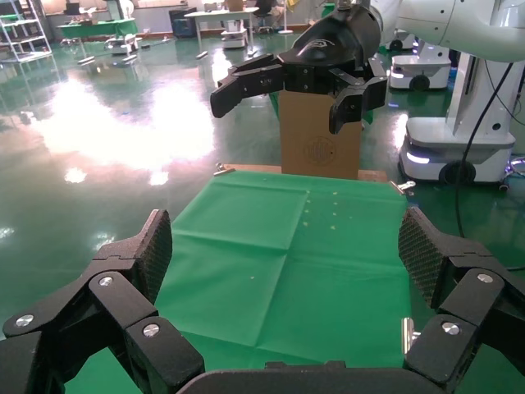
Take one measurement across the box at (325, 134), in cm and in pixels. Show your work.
Physical size: about 36.4 cm
Opposite edges: (280, 132), (360, 137)
Size in the image = sqrt((360 - 280)^2 + (137 - 132)^2) = 80 px
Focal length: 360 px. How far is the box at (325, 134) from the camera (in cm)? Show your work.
Distance = focal length * physical size / size in the image = 360 * 36.4 / 80 = 163.8 cm
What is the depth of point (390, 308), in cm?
67.6
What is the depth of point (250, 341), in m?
0.630
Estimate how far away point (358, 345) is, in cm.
61.6
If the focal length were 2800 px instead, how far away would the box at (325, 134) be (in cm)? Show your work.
Distance = focal length * physical size / size in the image = 2800 * 36.4 / 80 = 1274.0 cm
